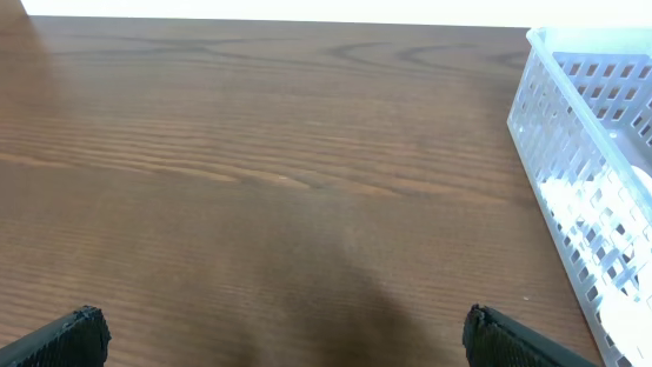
Centering the tool tip on the white basket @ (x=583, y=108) calls for a sideways translation of 19 centimeters right.
The forward distance from the fingertips along the gripper's axis to the white basket is 16 centimeters.
